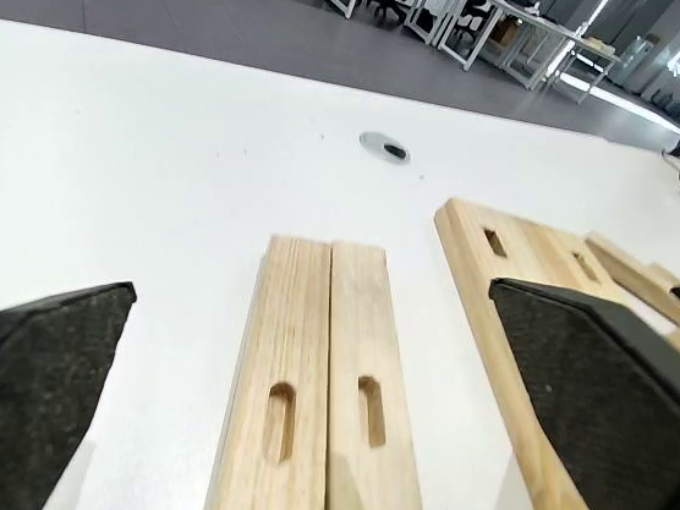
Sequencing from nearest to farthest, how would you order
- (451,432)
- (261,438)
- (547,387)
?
(547,387)
(261,438)
(451,432)

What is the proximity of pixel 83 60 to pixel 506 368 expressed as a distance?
397 millimetres

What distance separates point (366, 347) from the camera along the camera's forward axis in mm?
182

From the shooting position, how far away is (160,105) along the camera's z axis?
31.1 centimetres

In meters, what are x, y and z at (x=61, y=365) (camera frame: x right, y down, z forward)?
(-0.053, 0.021, 0.069)

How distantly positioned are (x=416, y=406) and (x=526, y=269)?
14.7cm

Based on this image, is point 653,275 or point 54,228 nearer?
point 54,228

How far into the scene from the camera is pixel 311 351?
169 millimetres

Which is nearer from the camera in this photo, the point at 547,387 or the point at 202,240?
the point at 547,387

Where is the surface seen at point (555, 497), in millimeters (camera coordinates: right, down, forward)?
(97, 109, 160)

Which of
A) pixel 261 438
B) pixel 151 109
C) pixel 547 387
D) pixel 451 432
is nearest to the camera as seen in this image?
pixel 547 387

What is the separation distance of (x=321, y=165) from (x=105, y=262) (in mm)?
200

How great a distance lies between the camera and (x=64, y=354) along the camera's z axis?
70 mm

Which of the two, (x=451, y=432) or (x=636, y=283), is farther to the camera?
(x=636, y=283)

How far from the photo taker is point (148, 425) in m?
0.14

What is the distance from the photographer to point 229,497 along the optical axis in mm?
116

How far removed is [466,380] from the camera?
209mm

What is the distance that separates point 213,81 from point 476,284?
1.028 ft

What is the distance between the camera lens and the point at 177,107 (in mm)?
319

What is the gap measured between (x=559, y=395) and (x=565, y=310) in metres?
0.02

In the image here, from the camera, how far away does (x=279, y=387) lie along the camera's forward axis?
0.503 feet

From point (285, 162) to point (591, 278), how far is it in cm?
26.9

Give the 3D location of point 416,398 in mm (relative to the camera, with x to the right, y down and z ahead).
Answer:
(40, 75, 188)
